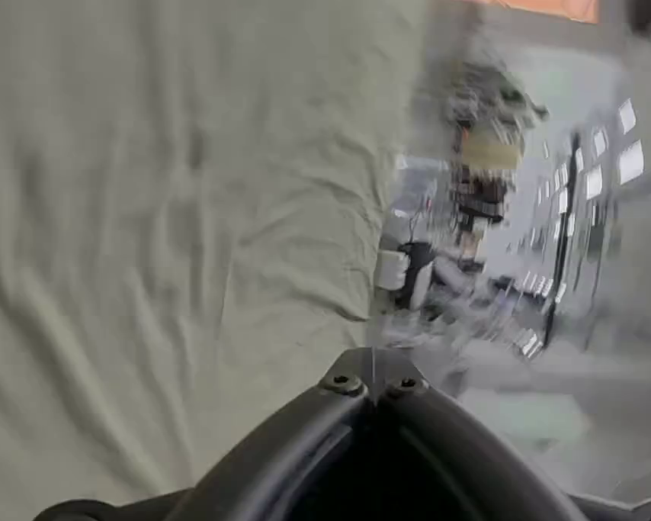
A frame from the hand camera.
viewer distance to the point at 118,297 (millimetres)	321
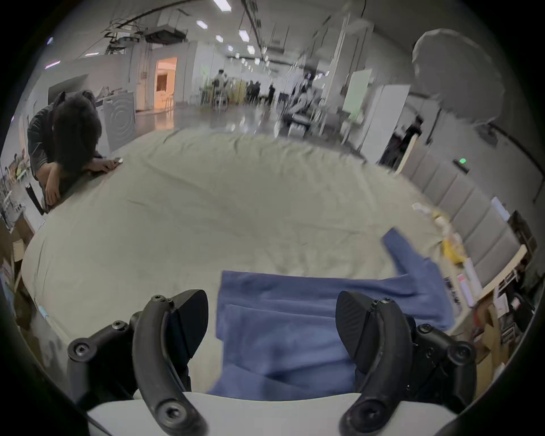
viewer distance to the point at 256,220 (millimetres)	355
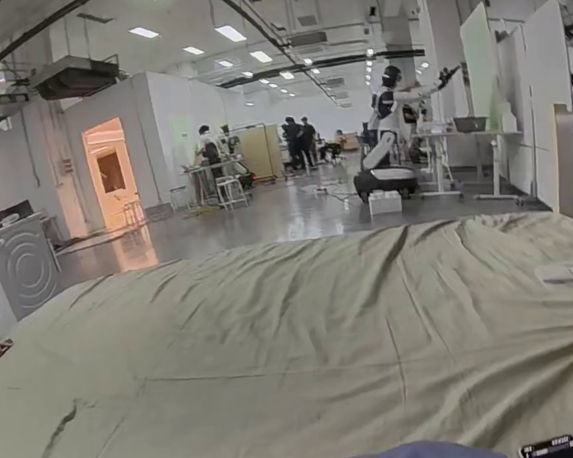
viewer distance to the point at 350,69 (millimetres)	7116
